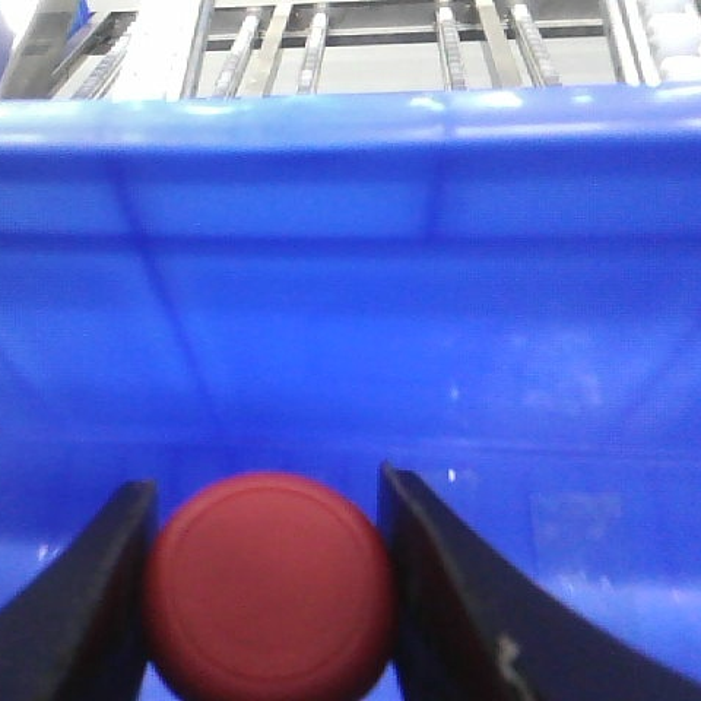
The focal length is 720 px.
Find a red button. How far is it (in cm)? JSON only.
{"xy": [269, 590], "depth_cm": 10.3}
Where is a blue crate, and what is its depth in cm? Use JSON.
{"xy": [59, 300], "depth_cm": 20.6}
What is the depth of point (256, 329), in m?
0.209
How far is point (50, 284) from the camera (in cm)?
20.0
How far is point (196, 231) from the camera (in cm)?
17.5
